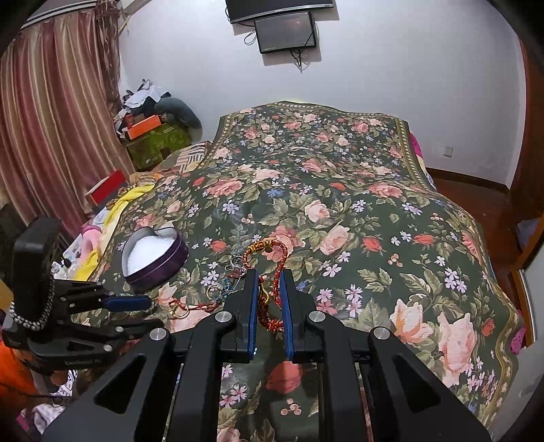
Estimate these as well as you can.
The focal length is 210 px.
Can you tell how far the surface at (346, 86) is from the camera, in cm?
~114 cm
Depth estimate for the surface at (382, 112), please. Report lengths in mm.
~1173 mm
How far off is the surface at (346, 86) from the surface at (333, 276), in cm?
~149 cm
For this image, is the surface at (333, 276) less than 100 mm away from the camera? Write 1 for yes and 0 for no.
0
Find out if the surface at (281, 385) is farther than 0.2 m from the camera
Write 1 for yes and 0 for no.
0
